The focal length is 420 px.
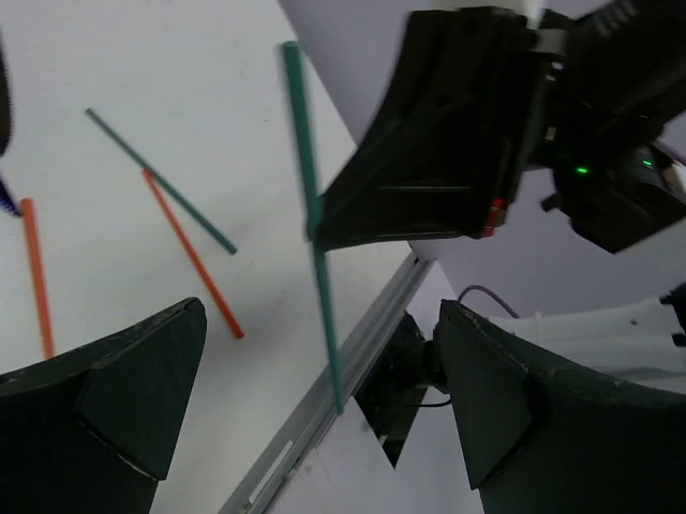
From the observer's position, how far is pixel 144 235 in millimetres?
381

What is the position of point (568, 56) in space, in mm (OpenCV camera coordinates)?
(125, -110, 223)

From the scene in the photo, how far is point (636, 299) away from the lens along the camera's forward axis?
70.2 cm

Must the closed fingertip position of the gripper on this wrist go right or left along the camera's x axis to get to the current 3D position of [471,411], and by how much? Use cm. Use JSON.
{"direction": "right", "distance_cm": 4.1}

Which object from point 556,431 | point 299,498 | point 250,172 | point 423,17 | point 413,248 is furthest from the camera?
point 413,248

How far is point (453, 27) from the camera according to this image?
183 millimetres

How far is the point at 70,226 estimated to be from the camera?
1.098ft

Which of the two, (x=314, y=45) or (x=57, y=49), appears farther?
(x=314, y=45)

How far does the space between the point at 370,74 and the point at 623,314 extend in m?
0.53

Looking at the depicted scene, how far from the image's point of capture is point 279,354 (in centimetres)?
46.2

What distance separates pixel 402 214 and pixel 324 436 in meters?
0.35

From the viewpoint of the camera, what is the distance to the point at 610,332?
17.30 inches

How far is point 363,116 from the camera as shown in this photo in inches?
29.95

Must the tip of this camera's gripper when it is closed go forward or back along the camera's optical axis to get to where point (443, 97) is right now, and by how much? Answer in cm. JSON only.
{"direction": "forward", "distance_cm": 3.4}

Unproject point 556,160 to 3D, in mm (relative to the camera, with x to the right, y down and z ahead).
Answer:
(138, -63, 260)

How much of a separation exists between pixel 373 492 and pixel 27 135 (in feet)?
1.67

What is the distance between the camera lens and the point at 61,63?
36.8 cm

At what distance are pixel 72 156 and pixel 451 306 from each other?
0.35 metres

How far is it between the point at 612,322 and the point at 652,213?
0.23 meters

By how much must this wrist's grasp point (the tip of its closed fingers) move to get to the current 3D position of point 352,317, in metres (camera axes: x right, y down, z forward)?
(0.029, 0.061, 0.431)

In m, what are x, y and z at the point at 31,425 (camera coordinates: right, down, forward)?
(-0.048, 0.026, 0.066)

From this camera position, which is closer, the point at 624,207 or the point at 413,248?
the point at 624,207

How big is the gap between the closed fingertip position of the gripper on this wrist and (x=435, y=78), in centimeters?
11.5

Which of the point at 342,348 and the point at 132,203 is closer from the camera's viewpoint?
the point at 132,203

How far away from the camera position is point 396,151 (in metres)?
0.18

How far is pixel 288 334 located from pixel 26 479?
1.368 feet

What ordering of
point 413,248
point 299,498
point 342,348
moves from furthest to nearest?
point 413,248
point 342,348
point 299,498
